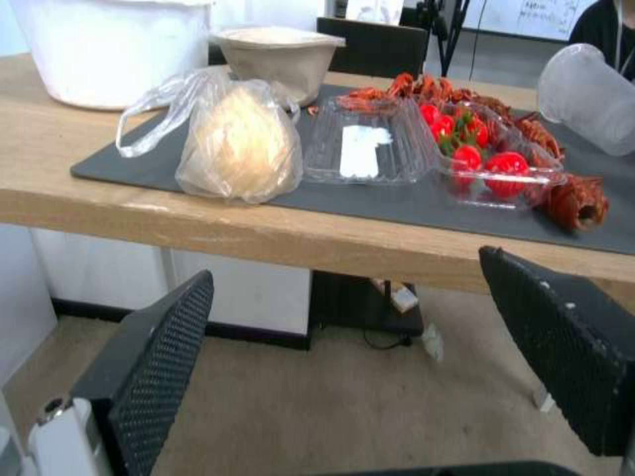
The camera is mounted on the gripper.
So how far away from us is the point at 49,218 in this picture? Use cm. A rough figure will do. around 24 cm
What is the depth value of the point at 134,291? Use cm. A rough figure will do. around 107 cm
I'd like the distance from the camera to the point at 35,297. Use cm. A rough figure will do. around 101 cm
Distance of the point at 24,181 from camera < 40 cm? yes
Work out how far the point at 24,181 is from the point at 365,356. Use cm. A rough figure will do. around 105 cm
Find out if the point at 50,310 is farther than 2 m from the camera no
